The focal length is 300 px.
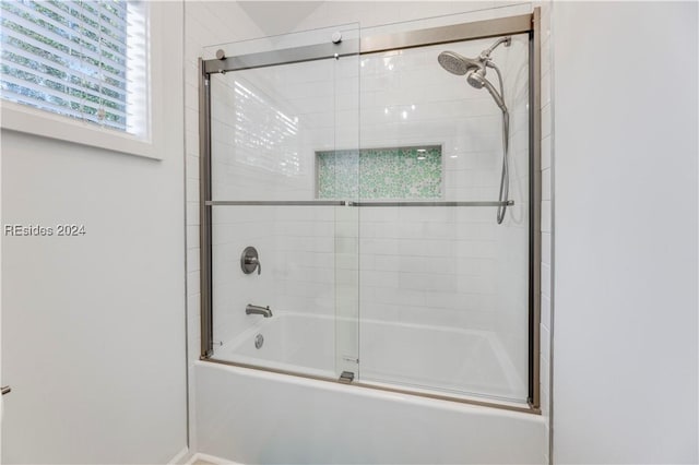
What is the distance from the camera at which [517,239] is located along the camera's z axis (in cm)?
146

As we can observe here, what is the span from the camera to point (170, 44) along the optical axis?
4.47 feet

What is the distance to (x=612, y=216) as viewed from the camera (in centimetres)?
70

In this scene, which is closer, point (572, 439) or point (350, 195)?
point (572, 439)

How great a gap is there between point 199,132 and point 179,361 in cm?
114

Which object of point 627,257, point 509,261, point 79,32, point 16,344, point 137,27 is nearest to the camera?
point 627,257

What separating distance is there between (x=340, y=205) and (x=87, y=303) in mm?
1107

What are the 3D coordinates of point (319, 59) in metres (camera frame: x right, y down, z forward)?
(-0.16, -0.89, 1.54)

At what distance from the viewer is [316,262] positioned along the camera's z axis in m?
1.78

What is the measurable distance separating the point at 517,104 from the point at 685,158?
1119 millimetres

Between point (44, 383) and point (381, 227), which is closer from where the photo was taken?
point (44, 383)

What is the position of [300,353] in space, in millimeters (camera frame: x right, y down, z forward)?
(-261, 649, 1600)

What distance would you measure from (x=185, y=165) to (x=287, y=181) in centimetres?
55

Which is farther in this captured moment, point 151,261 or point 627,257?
point 151,261

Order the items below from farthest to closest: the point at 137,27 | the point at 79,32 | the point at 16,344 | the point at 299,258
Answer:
the point at 299,258
the point at 137,27
the point at 79,32
the point at 16,344

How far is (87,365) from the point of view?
3.39 ft

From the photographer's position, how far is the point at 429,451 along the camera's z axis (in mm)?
1204

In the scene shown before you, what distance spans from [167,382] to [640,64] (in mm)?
1902

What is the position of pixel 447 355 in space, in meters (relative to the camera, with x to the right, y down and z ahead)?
(0.56, 0.71, 1.71)

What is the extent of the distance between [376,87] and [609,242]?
151cm

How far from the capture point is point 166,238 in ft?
4.43

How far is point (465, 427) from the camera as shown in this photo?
3.86 ft

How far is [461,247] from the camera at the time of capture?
1821 mm
